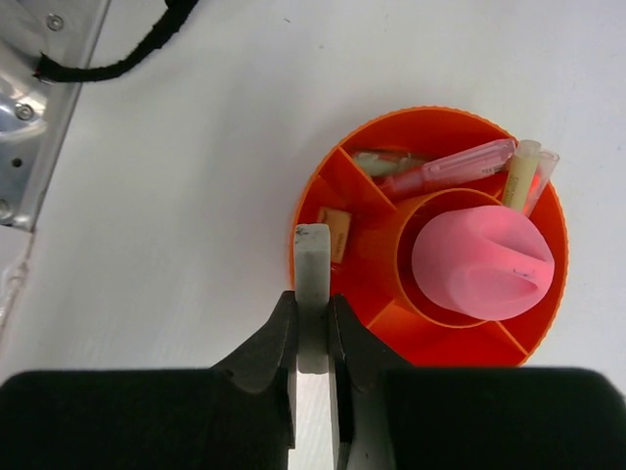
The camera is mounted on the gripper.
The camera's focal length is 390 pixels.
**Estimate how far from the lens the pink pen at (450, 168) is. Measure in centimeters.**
19.9 centimetres

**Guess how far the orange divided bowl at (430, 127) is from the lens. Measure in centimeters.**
20.6 centimetres

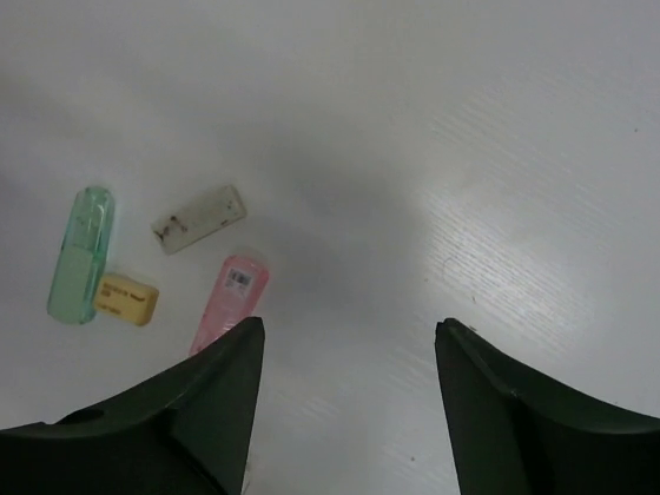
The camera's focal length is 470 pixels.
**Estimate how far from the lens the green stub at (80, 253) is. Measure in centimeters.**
28.6 centimetres

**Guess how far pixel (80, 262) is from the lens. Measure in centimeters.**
28.6 centimetres

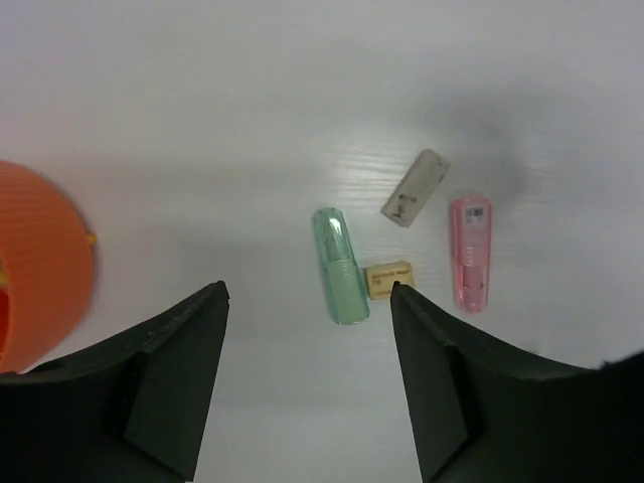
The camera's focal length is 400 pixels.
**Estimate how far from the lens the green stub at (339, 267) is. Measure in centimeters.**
27.9 centimetres

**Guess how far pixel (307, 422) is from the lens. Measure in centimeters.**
30.4 centimetres

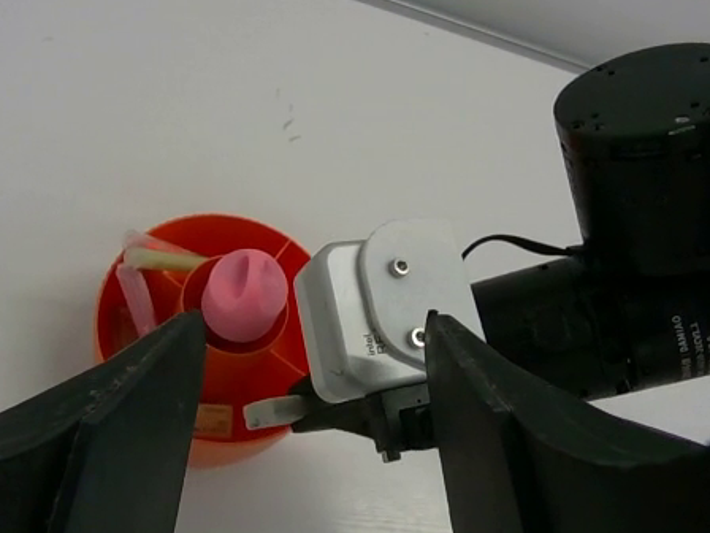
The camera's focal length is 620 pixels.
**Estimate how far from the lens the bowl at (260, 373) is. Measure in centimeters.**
38.5 centimetres

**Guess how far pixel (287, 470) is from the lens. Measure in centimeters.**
43.1 centimetres

